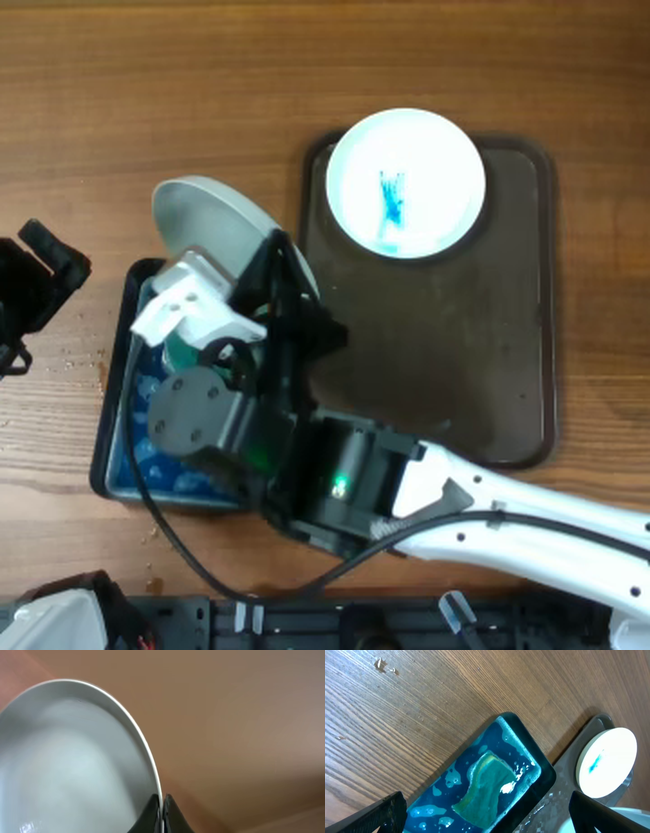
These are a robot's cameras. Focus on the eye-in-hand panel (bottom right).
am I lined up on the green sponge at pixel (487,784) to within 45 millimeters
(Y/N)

N

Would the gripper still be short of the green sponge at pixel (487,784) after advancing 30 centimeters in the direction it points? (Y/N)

N

